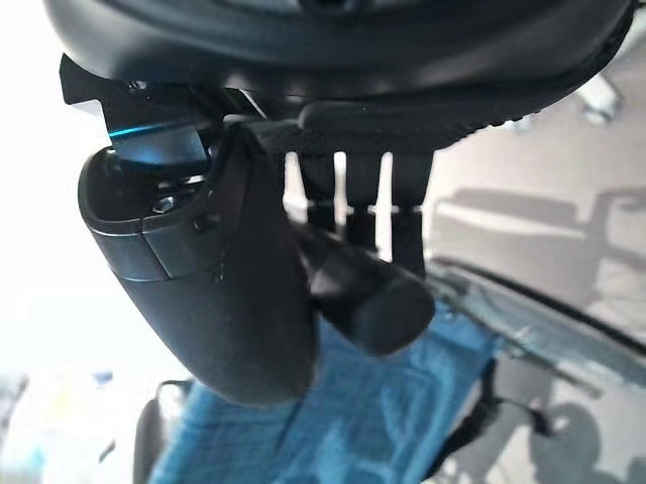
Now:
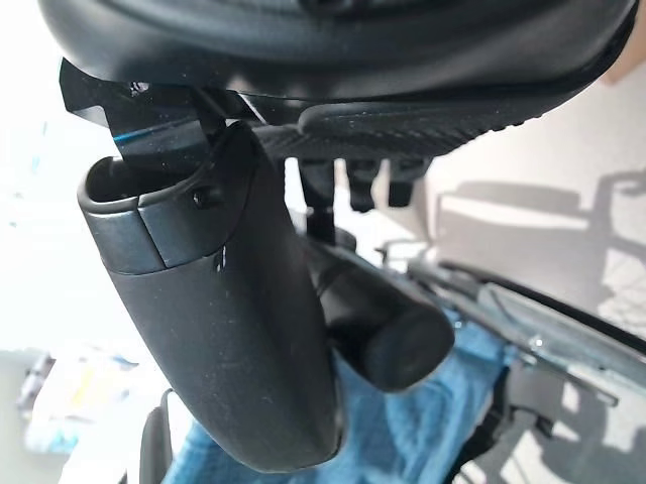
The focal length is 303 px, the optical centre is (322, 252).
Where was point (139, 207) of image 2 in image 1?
moved
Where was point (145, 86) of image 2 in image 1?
on the gripper
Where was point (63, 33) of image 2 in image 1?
on the gripper
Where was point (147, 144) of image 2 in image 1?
on the gripper
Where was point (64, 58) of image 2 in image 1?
on the gripper
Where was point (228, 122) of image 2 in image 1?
on the gripper
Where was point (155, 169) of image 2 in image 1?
on the gripper
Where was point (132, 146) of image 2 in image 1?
on the gripper
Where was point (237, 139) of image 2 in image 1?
on the gripper
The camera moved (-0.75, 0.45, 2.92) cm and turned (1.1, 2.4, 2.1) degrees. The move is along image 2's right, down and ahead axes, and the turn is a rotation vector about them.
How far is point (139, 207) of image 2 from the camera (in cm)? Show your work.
In image 1: it moved, so can't triangulate
Estimated depth ≈ 5.5 cm
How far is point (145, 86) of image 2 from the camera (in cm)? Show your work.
In image 1: it moves with the camera, so can't triangulate
Estimated depth ≈ 5.5 cm
